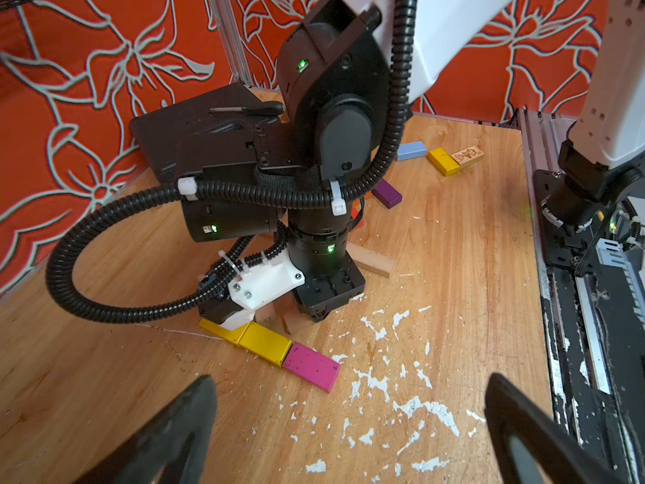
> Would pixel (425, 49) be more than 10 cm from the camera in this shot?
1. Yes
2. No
1
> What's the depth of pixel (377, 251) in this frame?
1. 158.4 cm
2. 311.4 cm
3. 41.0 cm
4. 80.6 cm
3
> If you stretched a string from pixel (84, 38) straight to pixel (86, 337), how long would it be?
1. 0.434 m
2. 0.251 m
1
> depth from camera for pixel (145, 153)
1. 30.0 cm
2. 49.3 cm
2
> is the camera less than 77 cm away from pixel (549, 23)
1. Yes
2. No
1
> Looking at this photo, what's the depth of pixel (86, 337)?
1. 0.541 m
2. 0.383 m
2
